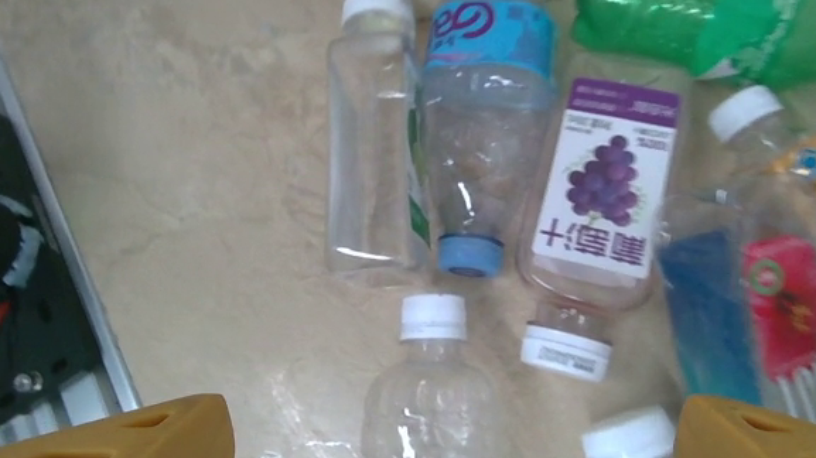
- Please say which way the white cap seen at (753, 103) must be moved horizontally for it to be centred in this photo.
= left
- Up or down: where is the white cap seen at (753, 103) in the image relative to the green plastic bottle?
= down
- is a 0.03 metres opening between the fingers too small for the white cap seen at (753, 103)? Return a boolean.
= False
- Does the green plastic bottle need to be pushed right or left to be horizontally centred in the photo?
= left
